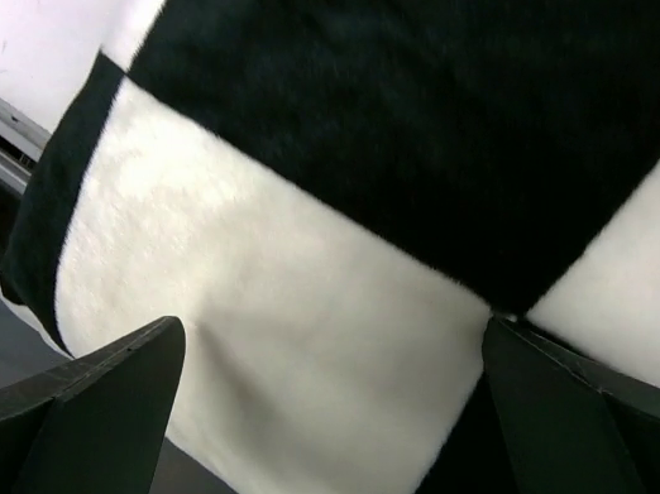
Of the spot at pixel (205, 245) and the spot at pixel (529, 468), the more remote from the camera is the spot at pixel (205, 245).
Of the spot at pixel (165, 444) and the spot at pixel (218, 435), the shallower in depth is the spot at pixel (218, 435).
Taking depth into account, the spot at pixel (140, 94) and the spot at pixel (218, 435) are 121 mm apart.
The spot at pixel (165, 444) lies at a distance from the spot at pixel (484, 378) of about 295 mm.
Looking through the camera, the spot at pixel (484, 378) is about 144 mm away.
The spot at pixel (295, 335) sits 156 mm from the camera.
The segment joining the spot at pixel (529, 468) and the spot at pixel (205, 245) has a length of 111 mm.
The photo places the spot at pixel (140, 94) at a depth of 169 mm.
